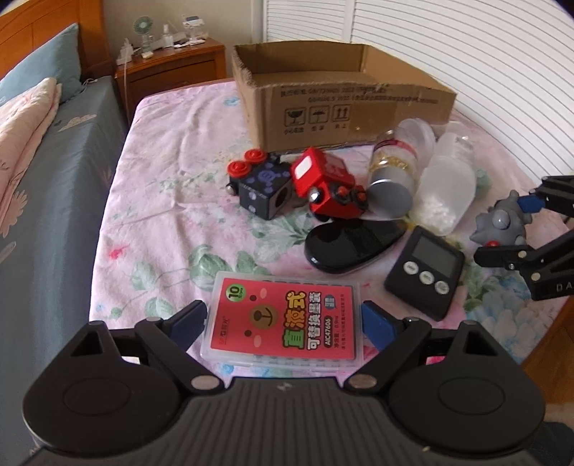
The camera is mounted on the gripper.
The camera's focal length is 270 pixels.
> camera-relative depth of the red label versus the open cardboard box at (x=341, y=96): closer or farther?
Closer.
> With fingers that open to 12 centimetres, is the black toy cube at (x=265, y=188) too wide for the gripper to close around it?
No.
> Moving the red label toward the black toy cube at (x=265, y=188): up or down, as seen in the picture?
Up.
